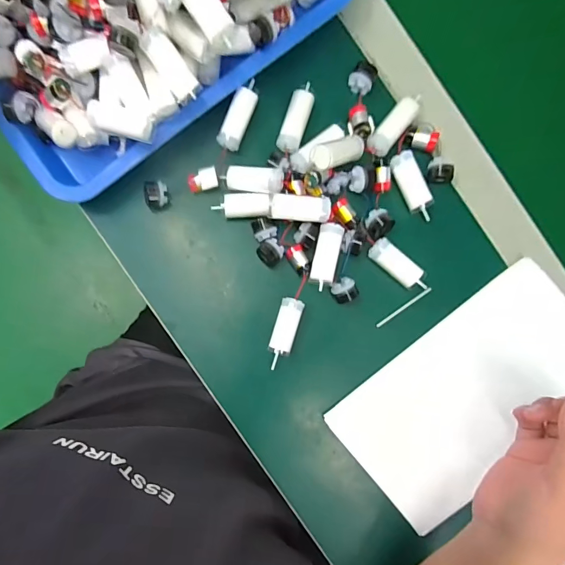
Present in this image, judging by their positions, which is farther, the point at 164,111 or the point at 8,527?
the point at 164,111

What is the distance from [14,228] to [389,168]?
99.6cm

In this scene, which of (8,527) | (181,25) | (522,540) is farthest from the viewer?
(181,25)

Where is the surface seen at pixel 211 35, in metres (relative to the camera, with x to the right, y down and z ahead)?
(-0.051, -0.164, 0.297)

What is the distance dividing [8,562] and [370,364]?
0.316 m

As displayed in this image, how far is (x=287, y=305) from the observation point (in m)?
0.369

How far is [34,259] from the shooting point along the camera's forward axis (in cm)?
103.0

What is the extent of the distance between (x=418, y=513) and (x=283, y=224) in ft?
1.011

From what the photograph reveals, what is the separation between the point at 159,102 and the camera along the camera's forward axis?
0.339 metres

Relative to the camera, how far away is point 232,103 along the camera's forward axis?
38.0cm

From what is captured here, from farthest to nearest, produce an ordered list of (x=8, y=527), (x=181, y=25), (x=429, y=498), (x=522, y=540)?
(x=429, y=498), (x=181, y=25), (x=522, y=540), (x=8, y=527)

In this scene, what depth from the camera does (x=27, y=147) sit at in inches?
13.69

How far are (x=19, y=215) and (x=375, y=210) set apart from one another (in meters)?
0.985

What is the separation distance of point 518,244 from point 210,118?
0.305m

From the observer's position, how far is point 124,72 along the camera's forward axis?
33.1 centimetres

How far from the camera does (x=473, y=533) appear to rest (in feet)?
1.012

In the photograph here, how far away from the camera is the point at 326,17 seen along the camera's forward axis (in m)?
0.386

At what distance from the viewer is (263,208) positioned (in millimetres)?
369

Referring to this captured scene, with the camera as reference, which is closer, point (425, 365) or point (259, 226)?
point (259, 226)

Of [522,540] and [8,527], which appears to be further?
[522,540]

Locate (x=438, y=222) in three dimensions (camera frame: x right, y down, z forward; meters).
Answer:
(0.136, -0.050, 0.395)

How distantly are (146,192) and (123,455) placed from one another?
0.772 feet

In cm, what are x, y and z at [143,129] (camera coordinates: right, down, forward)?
(-11.2, -11.7, 32.6)
